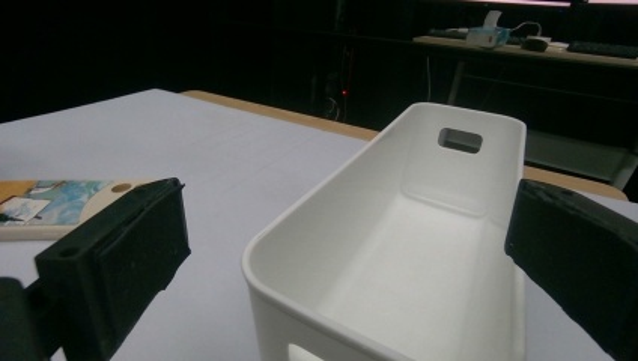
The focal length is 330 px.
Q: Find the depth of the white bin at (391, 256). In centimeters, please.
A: 26.8 centimeters.
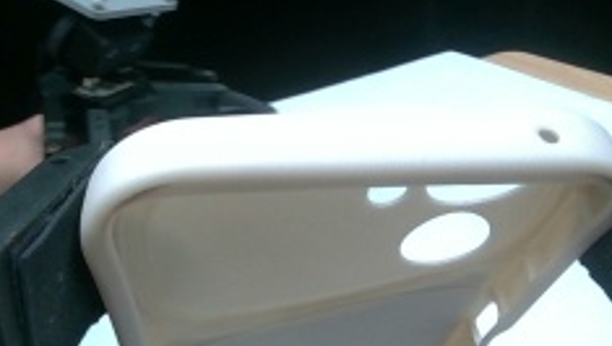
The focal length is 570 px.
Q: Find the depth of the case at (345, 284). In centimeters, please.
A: 9.8 centimeters.
